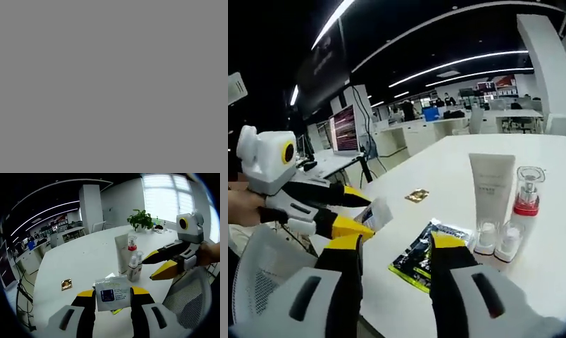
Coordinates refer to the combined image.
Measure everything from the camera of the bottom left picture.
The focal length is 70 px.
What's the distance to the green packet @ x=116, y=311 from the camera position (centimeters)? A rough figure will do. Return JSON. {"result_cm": 19}
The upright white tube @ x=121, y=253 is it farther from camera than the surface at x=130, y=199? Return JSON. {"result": false}
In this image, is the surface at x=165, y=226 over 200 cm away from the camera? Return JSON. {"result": false}
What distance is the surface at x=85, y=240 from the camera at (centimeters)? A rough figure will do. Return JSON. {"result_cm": 85}
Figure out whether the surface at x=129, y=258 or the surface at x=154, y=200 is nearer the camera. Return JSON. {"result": "surface at x=129, y=258"}
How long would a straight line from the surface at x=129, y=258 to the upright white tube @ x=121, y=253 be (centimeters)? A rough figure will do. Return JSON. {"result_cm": 6}
